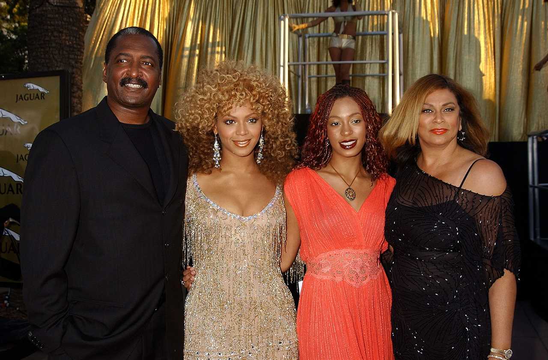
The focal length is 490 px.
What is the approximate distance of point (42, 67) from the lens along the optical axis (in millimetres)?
5625

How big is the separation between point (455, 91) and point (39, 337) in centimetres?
212

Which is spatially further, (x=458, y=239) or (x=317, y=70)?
(x=317, y=70)

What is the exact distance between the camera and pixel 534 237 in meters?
5.32

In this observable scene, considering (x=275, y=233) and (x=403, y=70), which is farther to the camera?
(x=403, y=70)

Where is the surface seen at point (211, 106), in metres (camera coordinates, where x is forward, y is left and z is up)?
(2.50, 0.32, 0.38)

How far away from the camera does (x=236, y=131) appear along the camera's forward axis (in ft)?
8.03

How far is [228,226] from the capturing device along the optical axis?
92.0 inches

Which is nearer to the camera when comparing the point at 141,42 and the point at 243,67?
the point at 141,42

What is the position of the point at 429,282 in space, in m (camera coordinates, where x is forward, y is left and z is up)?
(2.21, -0.70, -0.46)

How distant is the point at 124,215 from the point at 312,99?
6.12 metres

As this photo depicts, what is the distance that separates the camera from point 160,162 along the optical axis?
7.26 feet

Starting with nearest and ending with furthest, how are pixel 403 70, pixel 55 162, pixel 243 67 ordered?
pixel 55 162
pixel 243 67
pixel 403 70

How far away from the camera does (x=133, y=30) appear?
219 centimetres

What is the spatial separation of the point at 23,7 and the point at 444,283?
9883 mm

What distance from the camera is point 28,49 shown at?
18.6 feet

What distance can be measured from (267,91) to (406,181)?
2.82 feet

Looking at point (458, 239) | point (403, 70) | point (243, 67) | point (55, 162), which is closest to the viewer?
point (55, 162)

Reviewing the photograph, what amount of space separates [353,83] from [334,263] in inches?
224

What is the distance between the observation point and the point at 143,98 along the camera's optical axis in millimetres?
2129

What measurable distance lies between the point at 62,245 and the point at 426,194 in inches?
62.8

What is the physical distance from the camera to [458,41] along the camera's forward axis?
23.9 feet

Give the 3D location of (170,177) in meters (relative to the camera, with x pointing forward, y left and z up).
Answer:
(2.16, 0.46, 0.01)
